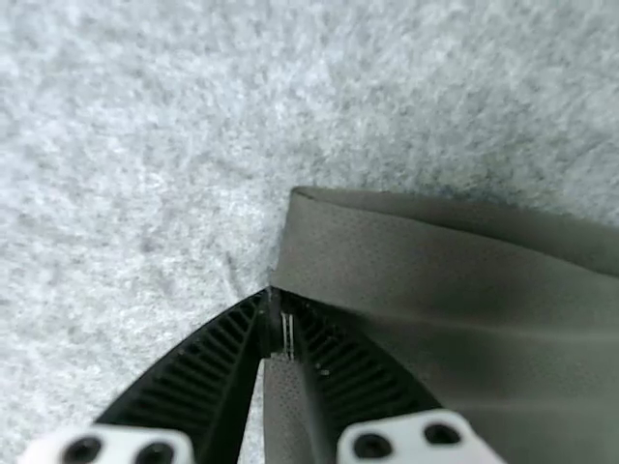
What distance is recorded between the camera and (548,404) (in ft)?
0.448

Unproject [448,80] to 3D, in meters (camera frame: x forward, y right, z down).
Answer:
(0.100, 0.034, -0.033)

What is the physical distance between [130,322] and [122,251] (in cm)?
2.7

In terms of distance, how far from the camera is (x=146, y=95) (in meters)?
0.103

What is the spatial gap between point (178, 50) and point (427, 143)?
62mm

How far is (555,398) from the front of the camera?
0.445ft

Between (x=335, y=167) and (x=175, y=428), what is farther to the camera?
(x=335, y=167)

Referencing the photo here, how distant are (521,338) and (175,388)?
9.7 cm

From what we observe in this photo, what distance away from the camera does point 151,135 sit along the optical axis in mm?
108

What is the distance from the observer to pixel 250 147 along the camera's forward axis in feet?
0.358

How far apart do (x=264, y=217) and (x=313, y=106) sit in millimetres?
33

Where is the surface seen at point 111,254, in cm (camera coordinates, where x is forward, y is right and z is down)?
(12.6, -5.3, 0.8)

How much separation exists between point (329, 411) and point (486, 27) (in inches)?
3.36

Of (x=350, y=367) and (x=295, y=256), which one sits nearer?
(x=350, y=367)

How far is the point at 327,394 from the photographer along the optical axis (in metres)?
0.086

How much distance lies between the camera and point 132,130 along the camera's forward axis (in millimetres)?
107

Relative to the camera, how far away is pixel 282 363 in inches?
4.97

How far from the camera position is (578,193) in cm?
11.5

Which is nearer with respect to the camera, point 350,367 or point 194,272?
point 350,367

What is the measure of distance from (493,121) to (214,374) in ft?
0.282

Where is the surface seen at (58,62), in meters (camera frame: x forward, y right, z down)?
(0.099, -0.054, -0.037)
